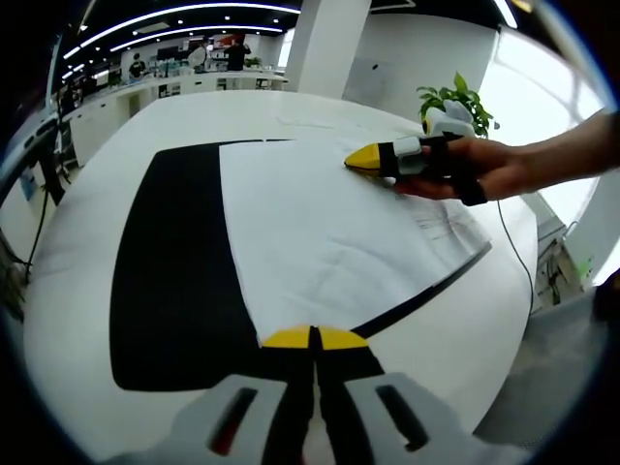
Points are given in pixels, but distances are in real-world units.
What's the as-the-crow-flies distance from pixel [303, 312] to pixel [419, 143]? 0.207 meters
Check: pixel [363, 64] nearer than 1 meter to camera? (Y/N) N
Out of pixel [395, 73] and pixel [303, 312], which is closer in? pixel [303, 312]
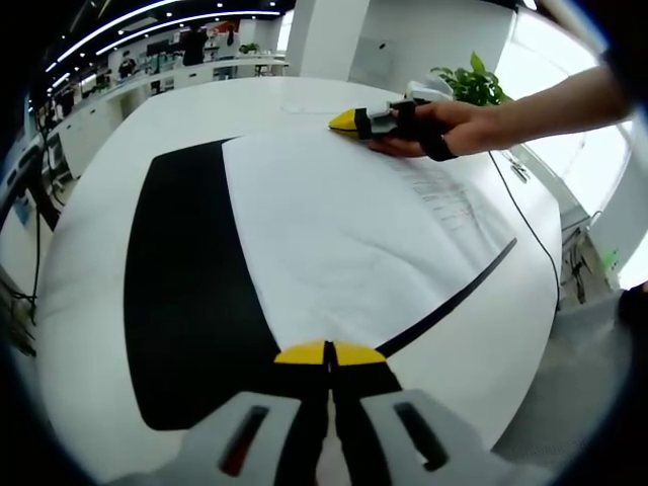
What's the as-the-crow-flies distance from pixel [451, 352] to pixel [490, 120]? 0.249 meters
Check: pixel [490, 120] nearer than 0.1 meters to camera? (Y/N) N
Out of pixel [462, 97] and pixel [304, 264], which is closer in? pixel [304, 264]
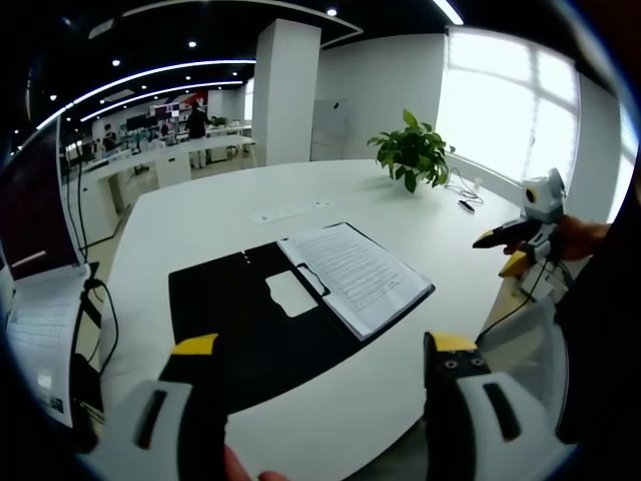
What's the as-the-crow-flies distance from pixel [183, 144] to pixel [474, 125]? 3.655 meters
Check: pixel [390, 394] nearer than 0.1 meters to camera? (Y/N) N
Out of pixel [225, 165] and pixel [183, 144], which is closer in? pixel [183, 144]
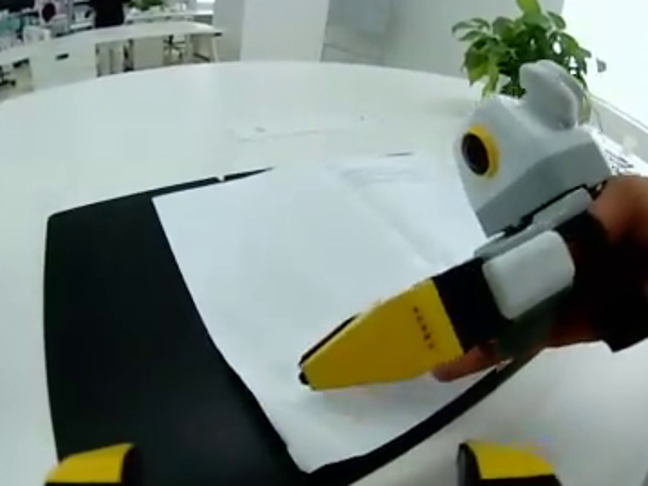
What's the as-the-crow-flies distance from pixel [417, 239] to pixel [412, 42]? 3.034 meters
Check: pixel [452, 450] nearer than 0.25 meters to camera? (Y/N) Y
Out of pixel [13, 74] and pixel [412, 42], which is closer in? pixel [412, 42]
